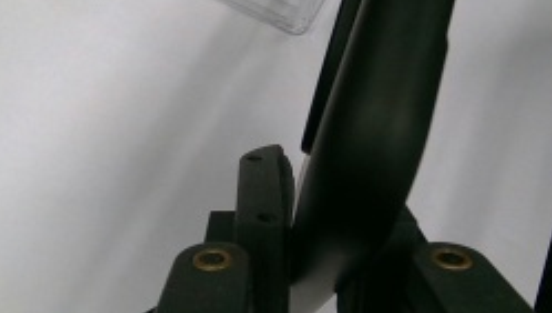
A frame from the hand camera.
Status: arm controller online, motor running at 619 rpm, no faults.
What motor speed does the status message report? The motor is running at 619 rpm.
Depth reading at the spot at (550,87)? That's 0.289 m.
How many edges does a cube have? twelve edges
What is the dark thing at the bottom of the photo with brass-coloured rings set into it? a robot gripper
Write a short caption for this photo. A dark gripper holds a smooth black object above a pale surface.
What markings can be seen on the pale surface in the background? It has soft, blurry grey shadows running across it.
